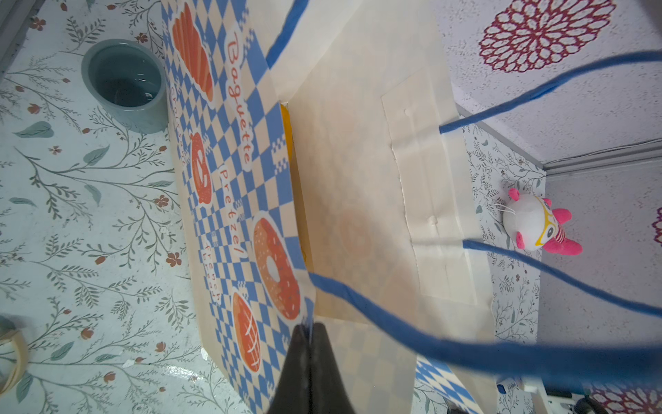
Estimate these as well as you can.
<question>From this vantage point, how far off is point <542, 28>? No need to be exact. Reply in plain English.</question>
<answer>Roughly 16 inches.</answer>
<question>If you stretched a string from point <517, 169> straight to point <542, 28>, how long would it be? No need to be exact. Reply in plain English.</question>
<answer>14 inches or so.</answer>
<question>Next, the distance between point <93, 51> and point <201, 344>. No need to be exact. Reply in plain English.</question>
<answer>About 14 inches.</answer>
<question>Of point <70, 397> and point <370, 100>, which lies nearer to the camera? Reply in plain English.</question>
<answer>Point <370, 100> is in front.</answer>
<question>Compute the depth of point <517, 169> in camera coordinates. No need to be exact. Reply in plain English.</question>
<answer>Somewhere near 25 inches.</answer>
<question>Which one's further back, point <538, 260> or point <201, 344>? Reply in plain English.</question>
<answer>Point <538, 260> is more distant.</answer>
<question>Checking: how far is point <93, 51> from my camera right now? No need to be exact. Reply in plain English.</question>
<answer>I'd say 10 inches.</answer>
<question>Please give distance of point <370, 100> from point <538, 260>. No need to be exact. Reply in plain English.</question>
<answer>roughly 31 inches</answer>
